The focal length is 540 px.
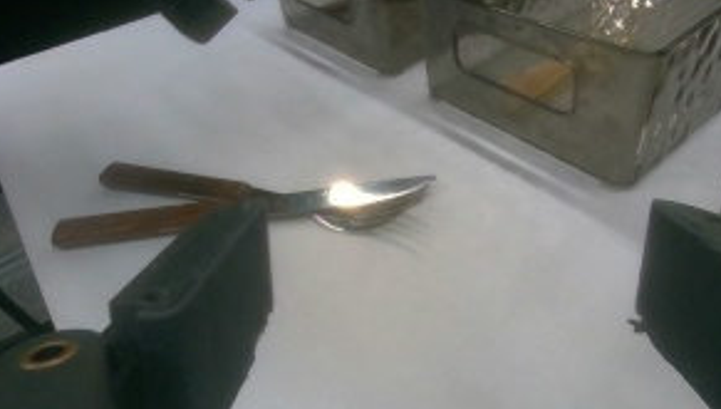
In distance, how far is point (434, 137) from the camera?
32.2cm

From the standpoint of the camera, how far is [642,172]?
0.857 ft

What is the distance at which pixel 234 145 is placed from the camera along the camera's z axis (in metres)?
0.350

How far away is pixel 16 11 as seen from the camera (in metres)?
1.095

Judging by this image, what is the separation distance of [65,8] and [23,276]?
576 millimetres

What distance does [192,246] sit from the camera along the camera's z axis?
0.083 metres

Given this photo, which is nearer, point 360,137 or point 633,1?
point 360,137

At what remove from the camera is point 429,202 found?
0.281 m

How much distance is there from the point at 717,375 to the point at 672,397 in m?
0.130

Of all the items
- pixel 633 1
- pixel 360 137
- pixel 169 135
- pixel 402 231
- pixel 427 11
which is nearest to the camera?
pixel 402 231

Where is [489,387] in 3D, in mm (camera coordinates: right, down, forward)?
(49, 69, 200)

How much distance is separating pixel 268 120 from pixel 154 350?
309mm

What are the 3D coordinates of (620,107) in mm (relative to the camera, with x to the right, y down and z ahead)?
(119, -44, 236)

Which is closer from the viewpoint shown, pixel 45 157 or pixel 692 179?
pixel 692 179

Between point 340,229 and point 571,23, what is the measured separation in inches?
10.26

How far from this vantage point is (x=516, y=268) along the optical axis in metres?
0.239

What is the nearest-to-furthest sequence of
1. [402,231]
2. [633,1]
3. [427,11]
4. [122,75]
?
[402,231], [427,11], [633,1], [122,75]

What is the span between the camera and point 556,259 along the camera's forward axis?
0.239m

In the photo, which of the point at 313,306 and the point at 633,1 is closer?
the point at 313,306

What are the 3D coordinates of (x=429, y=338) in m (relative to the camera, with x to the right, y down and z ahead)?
(0.029, 0.055, 0.221)

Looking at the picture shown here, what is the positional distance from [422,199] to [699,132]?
16.1cm

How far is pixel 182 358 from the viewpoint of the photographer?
6.9 centimetres

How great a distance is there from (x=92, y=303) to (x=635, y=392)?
241 millimetres
